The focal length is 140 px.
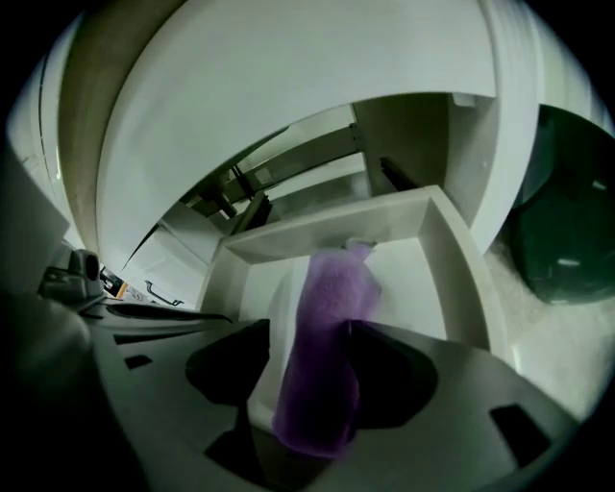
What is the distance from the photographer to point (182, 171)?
0.218ft

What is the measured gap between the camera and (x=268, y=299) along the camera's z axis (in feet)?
0.55

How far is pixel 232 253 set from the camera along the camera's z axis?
0.18 metres

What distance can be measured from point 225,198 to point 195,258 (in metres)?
0.27

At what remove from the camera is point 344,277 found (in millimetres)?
104

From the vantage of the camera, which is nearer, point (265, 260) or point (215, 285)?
point (215, 285)

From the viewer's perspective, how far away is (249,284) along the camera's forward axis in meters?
0.19

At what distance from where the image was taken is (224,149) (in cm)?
6.0

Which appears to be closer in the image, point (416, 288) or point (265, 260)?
point (416, 288)

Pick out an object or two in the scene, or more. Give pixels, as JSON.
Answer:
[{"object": "open drawer", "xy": [461, 273]}]

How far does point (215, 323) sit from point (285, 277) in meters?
0.10

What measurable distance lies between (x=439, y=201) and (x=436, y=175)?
0.158ft

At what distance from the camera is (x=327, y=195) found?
1.827 ft

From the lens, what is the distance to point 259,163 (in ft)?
1.45

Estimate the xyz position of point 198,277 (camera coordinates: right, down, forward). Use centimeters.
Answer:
(-15.5, 4.1, 17.2)

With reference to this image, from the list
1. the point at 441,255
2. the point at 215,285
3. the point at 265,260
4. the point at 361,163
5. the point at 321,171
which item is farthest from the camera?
the point at 321,171

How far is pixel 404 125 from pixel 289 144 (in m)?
0.37

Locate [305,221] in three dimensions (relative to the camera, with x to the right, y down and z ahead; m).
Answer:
(-0.004, -0.024, 0.133)
